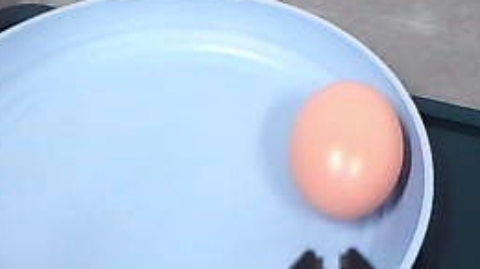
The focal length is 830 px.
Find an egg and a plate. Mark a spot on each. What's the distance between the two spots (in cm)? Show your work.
Egg: pixel (346, 152), depth ≈ 29.3 cm
Plate: pixel (84, 205), depth ≈ 31.7 cm
Difference across the image ≈ 10.1 cm
Depth difference = 31.7 - 29.3 = 2.4 cm
Total distance = √(difference across the image² + depth difference²) = √(10.1² + 2.4²) = 10.4 cm
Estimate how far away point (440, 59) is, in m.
0.39
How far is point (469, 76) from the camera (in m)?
0.39
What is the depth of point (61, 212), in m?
0.32
